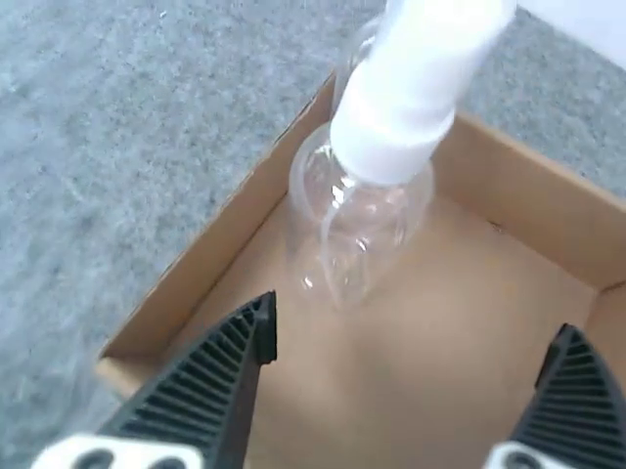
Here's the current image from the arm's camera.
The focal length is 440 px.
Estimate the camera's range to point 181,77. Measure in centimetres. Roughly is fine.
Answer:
It's roughly 28 centimetres from the lens.
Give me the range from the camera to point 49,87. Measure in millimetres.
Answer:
I'd say 260 millimetres.
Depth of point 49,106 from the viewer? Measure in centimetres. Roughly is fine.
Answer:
Estimated at 25 centimetres.
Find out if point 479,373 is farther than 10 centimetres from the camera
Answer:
yep
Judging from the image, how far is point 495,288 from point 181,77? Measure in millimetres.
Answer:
Approximately 226 millimetres.
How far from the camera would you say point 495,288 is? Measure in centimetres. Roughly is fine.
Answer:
It's 24 centimetres away.
